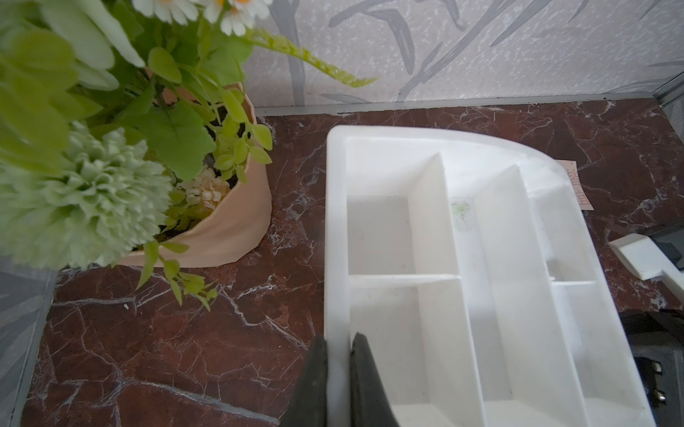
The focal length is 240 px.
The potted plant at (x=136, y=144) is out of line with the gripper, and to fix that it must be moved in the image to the right.
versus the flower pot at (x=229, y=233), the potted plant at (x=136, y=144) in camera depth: closer
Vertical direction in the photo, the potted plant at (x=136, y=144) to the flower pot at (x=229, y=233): down.
